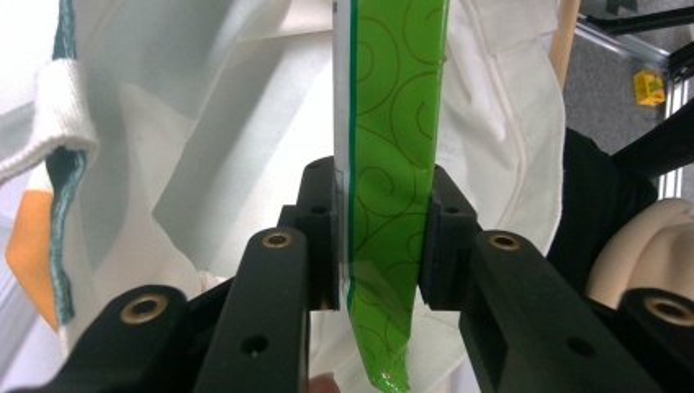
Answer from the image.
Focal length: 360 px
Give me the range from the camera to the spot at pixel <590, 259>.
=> 39.2 cm from the camera.
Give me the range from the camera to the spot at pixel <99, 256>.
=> 11.0 cm from the camera.
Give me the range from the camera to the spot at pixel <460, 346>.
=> 13.1 cm from the camera.
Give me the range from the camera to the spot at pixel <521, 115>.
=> 20.1 cm from the camera.
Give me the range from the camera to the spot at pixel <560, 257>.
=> 38.3 cm from the camera.
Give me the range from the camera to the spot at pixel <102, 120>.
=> 12.2 cm from the camera.
